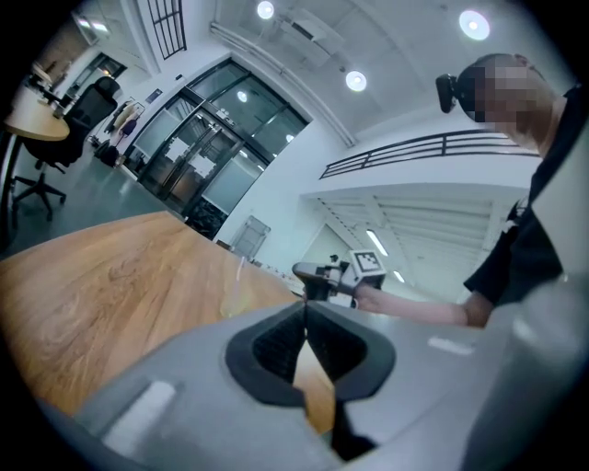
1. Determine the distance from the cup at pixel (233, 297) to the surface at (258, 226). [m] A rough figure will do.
2.85 m.
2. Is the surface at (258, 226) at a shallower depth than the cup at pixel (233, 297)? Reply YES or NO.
NO.
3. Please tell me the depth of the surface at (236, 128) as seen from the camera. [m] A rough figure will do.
2.77 m.
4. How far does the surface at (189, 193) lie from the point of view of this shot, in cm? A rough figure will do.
266 cm.
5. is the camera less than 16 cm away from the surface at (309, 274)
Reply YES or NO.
NO.
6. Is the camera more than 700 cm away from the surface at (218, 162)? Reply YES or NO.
NO.
